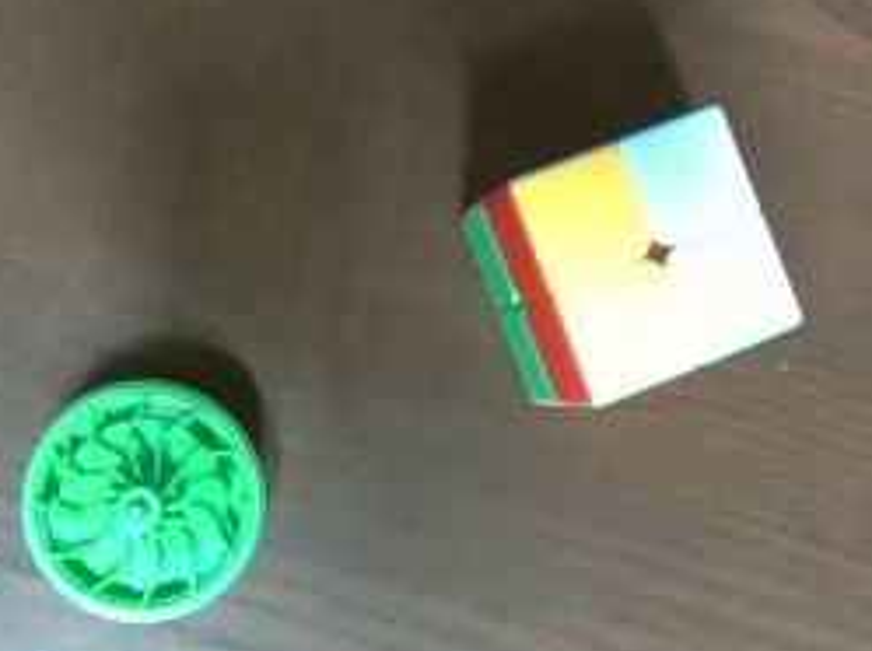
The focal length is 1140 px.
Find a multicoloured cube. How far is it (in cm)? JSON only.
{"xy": [621, 243], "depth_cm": 23.1}
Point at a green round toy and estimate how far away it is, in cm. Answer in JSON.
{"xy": [145, 481], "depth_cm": 24.2}
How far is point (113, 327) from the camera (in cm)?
26.8
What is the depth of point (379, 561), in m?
0.273
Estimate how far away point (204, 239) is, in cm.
27.1
